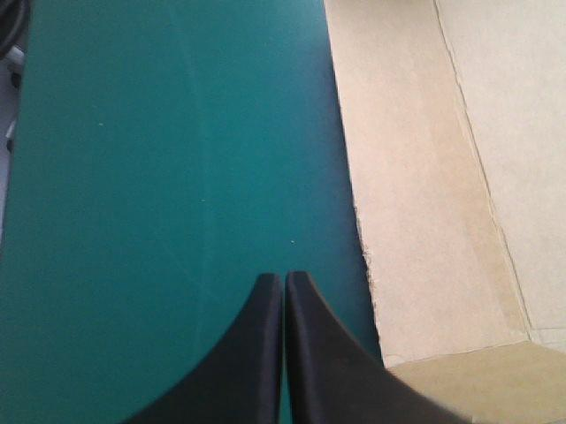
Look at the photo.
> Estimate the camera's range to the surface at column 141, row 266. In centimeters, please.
Estimated at 34.4 centimeters.
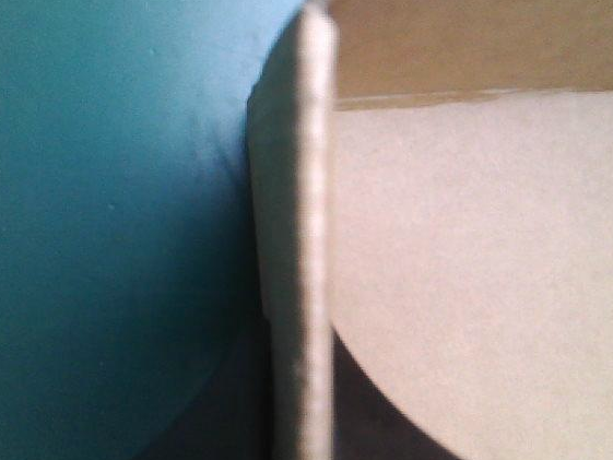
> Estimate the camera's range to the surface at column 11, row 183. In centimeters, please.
Estimated at 14.0 centimeters.
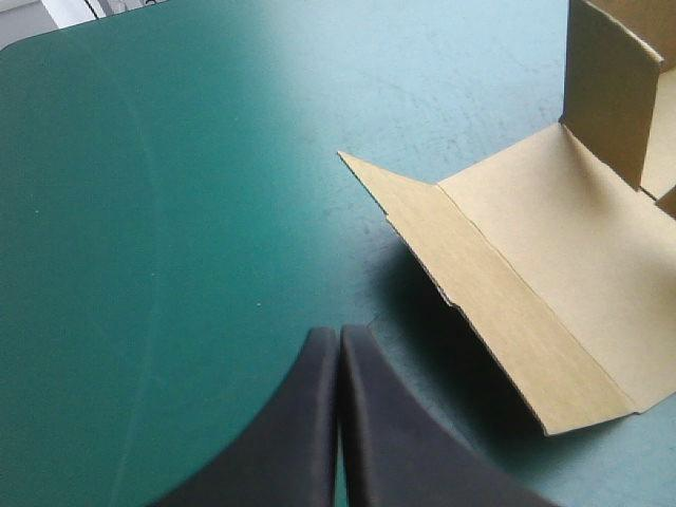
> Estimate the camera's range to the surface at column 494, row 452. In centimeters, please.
Estimated at 27.3 centimeters.
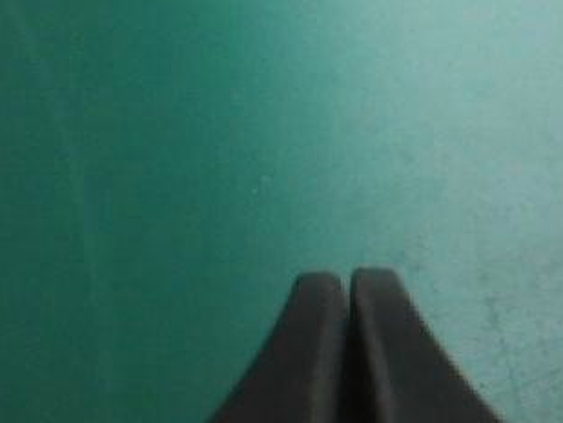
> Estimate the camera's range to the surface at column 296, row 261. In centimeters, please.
Estimated at 39.2 centimeters.
